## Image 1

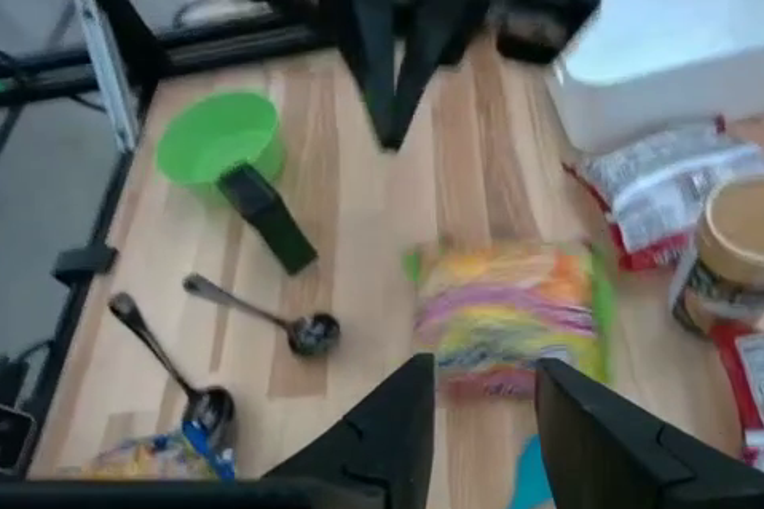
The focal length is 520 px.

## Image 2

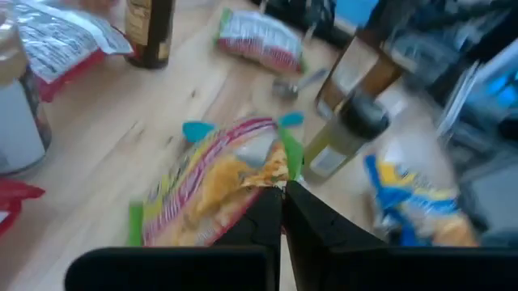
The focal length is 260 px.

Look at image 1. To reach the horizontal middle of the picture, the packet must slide left.
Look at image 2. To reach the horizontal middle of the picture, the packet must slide right.
